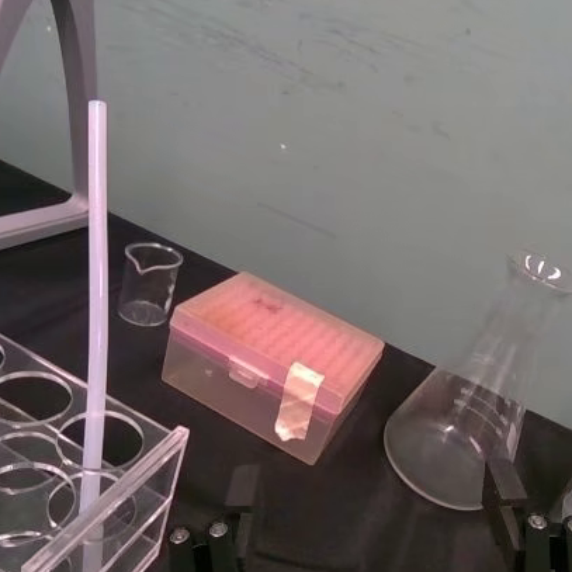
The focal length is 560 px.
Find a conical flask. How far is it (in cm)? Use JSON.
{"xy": [463, 415], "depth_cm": 31.7}
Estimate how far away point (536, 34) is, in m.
0.60
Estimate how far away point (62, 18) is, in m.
0.39
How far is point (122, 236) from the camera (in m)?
0.50
